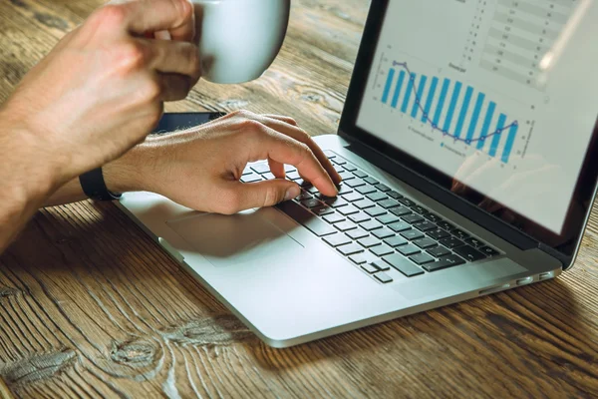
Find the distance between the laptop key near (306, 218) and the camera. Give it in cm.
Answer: 84.7 centimetres.
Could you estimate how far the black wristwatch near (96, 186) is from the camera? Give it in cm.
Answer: 85.8 centimetres.
